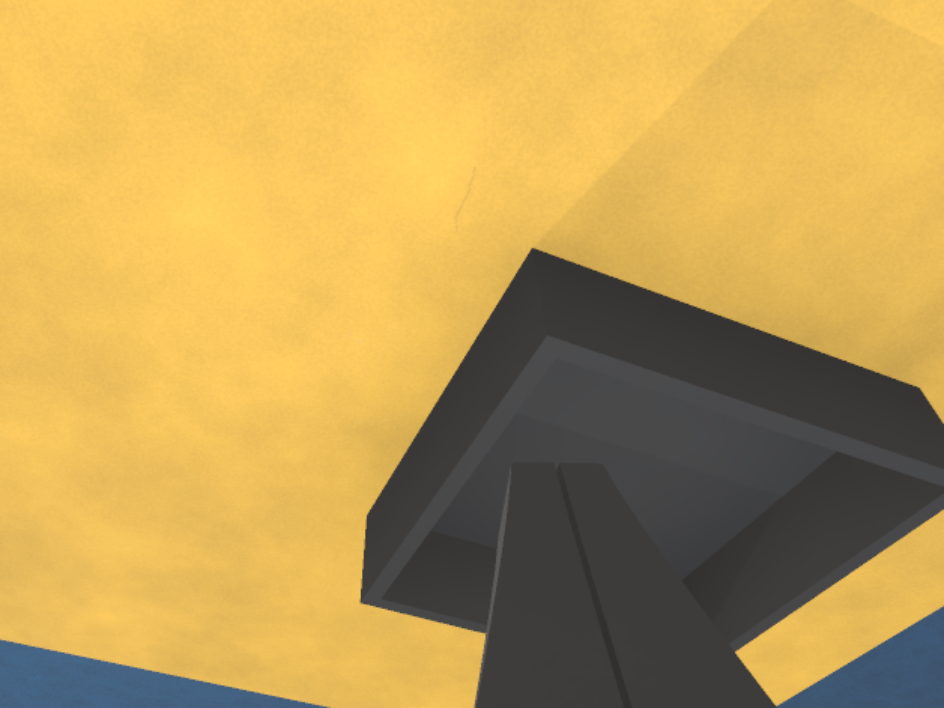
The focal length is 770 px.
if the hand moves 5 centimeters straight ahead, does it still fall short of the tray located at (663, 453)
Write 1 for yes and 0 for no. 1
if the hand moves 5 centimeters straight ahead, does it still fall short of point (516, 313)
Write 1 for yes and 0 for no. 1
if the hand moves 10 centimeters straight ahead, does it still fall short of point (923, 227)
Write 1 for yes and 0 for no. 0
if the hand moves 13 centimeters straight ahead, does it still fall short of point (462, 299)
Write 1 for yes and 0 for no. 0
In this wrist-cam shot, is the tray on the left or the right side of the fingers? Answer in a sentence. The answer is right.
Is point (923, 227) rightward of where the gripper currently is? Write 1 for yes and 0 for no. 1
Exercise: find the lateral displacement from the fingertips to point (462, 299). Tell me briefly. Best guess: 0.6 centimeters left.
